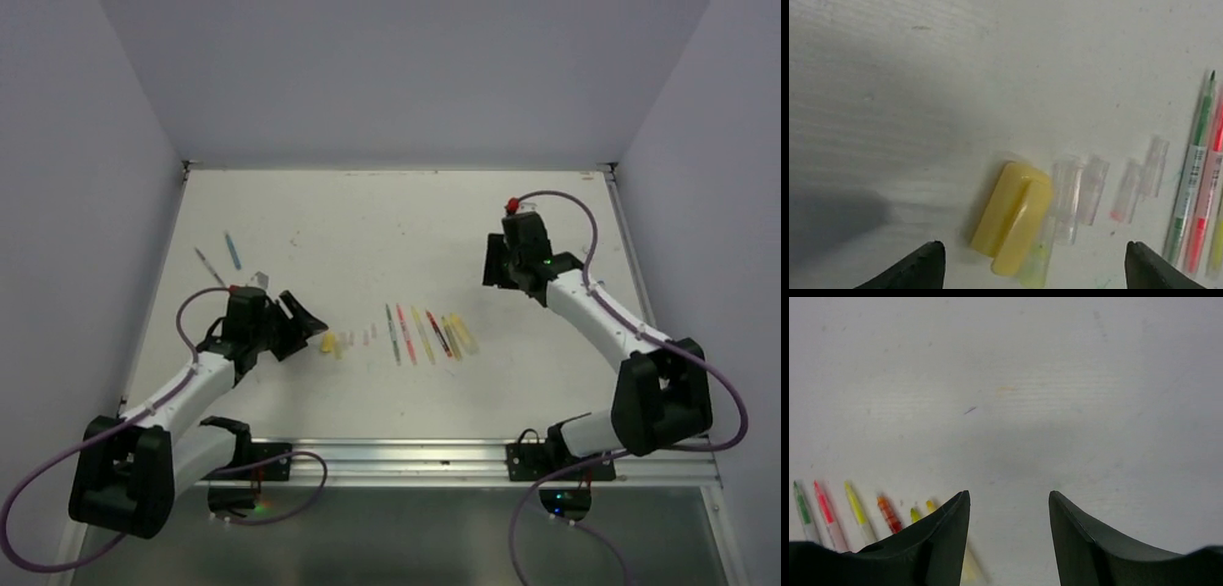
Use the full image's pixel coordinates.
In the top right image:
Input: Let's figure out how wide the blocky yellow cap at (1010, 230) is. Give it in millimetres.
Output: 24
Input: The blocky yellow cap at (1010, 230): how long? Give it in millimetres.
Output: 43
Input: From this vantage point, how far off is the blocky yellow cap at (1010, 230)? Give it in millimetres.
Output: 177
